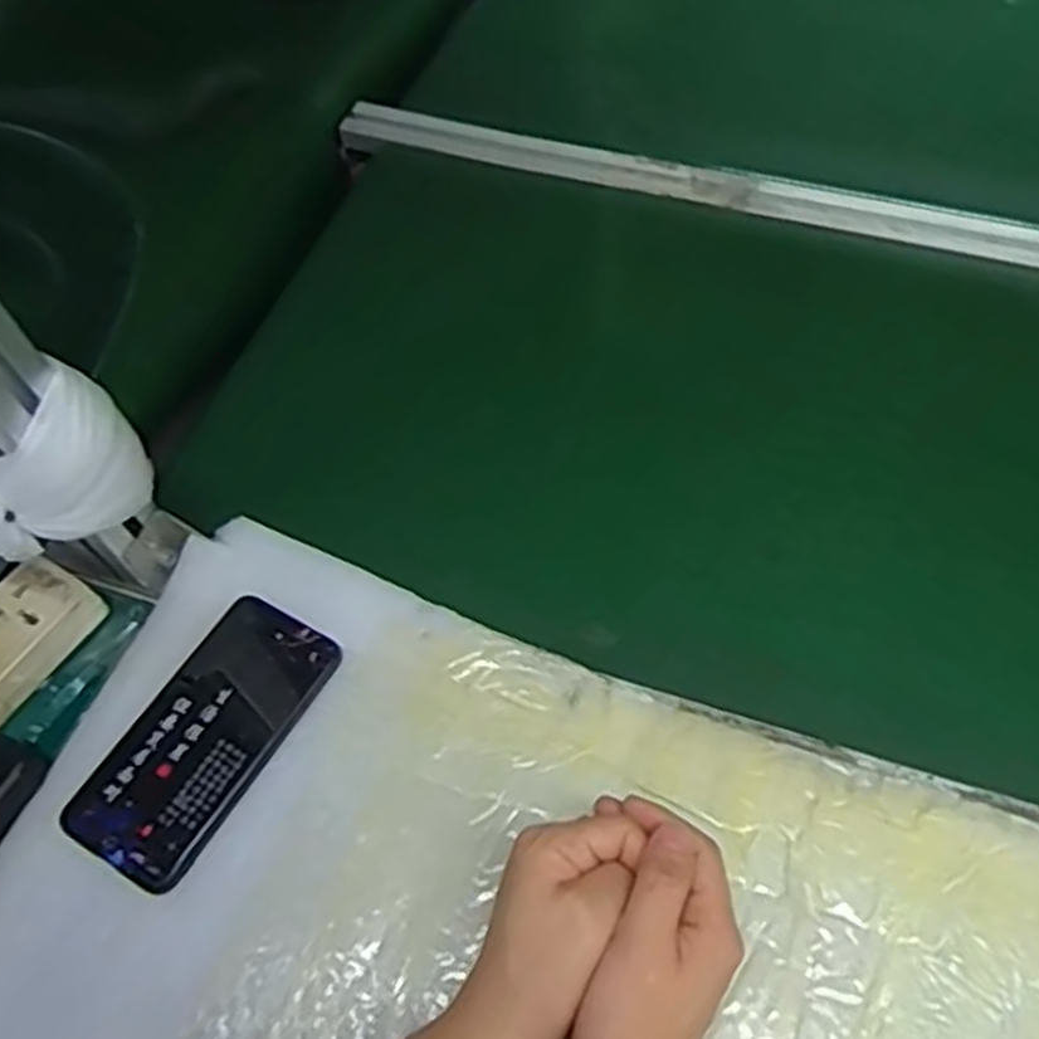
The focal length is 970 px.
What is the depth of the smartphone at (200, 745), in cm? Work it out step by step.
Edges: (292, 617), (107, 864)
Actual size parallel to the image plane ≈ 17.0 cm
Size in pixels = √((292 − 107)² + (864 − 617)²) = 309 px
Distance = focal length × actual size / size in pixels = 970 × 17.0 / 309 = 53.4 cm
